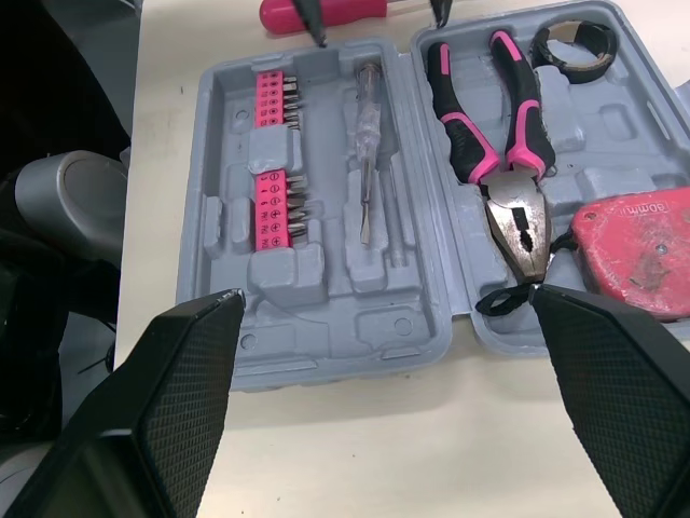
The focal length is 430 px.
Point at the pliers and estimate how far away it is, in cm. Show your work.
Location: (515, 204)
Endpoints: (454, 170), (551, 146)
Size in the image = √((551 - 454)² + (170 - 146)²) = 100 px
True size ≈ 4.8 cm
Depth = focal length · true size / size in the image = 430 · 4.8 / 100 = 20.6 cm
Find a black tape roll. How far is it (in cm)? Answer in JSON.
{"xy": [597, 38], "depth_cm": 23.8}
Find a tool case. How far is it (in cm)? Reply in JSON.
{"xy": [339, 308], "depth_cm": 19.2}
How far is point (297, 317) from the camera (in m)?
0.193
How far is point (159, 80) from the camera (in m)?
0.287
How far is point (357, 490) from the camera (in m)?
0.167
